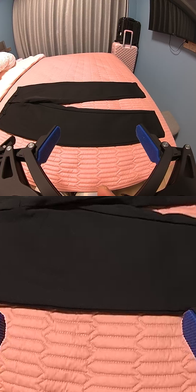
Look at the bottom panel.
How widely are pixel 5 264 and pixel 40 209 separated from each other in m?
0.15

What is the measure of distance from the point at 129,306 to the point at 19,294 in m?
0.17

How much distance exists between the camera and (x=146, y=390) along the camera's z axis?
0.846ft

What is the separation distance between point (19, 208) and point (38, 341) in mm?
307

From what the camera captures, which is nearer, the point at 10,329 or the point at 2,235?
the point at 10,329

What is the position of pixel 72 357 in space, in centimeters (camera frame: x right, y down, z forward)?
(-3.3, 8.7, 29.1)

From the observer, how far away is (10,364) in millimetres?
296

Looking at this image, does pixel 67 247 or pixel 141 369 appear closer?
pixel 141 369

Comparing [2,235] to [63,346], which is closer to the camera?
[63,346]

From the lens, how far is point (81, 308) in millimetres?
319

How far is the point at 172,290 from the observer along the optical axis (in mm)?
312

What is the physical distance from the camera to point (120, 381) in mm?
267

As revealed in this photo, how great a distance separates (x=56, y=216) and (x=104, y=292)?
0.650 feet

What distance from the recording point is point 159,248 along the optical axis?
34.8 cm

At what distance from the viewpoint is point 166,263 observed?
0.33m

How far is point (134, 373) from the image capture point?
27.0 cm

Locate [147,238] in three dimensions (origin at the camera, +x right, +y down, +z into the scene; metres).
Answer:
(0.084, -0.092, 0.361)

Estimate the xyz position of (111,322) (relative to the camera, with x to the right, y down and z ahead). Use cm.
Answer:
(1.9, 4.0, 30.9)

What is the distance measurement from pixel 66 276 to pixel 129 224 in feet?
0.47

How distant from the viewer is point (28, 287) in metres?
0.35

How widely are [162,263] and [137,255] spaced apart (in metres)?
0.04
